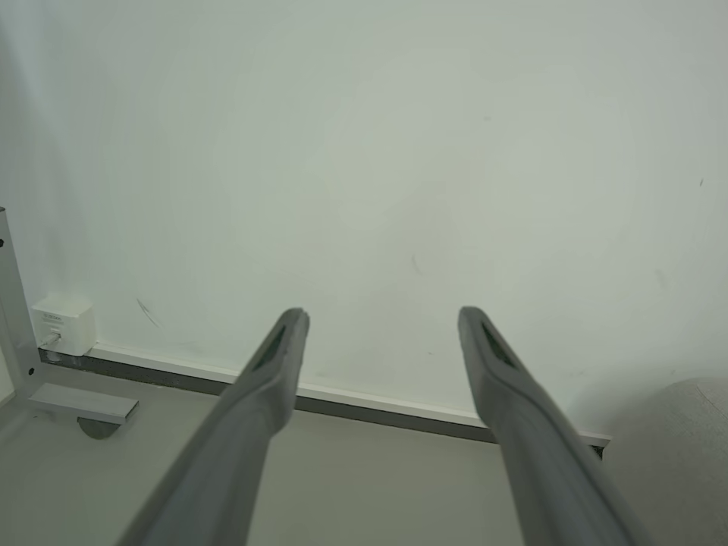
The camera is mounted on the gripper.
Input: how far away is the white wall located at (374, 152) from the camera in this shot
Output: about 0.531 meters
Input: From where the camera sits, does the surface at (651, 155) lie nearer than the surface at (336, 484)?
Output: yes
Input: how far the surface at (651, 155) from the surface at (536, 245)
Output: about 0.204 meters
